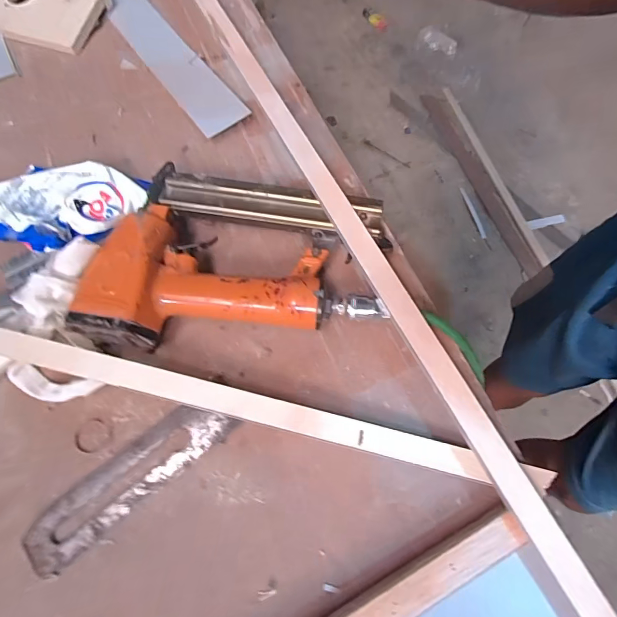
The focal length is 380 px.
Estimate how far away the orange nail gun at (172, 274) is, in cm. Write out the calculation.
Edges: (84, 337), (375, 298)
True span ≈ 25.6 cm
Span in pixels = √((375 - 84)² + (337 - 298)²) = 294 px
Distance = focal length · true span / span in pixels = 380 · 25.6 / 294 = 33.1 cm
